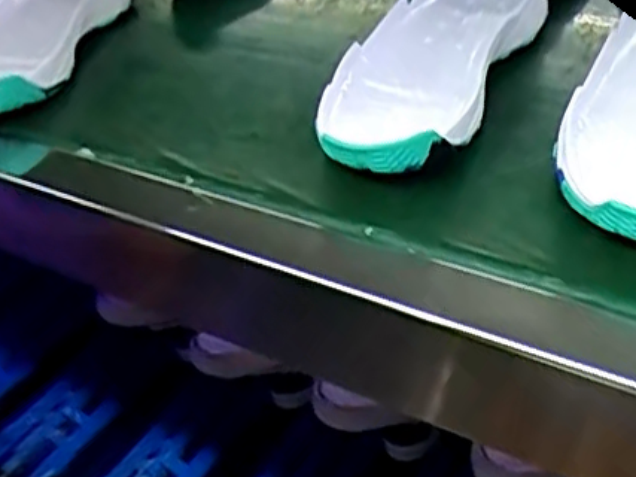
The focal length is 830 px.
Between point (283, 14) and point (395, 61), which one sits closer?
point (395, 61)

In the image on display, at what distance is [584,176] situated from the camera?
1.323 ft

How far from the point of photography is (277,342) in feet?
2.983

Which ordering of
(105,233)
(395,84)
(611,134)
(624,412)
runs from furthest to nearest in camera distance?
(105,233) > (624,412) > (395,84) > (611,134)

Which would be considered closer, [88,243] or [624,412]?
[624,412]

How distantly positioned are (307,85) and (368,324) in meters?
0.420

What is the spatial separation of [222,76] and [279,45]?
0.049 metres

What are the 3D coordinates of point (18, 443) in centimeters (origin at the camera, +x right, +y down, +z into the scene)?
(-32.1, 22.0, 90.2)

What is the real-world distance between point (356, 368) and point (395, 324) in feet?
0.222

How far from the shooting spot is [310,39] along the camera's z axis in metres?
0.609

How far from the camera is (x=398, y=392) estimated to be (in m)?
0.953

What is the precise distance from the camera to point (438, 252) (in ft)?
1.360

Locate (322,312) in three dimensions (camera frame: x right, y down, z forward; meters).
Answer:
(0.005, 0.081, 0.914)

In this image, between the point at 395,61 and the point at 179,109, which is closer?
the point at 395,61

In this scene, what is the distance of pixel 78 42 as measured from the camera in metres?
0.634

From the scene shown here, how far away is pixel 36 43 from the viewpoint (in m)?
0.690

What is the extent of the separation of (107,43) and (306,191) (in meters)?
0.273

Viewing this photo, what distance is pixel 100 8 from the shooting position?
25.87 inches

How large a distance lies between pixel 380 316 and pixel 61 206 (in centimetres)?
49.8

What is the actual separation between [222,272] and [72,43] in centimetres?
37.5

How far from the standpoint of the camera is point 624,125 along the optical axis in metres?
0.439

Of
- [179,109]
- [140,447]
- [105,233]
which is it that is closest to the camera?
[179,109]

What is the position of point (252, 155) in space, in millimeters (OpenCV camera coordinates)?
(-39, -49, 496)
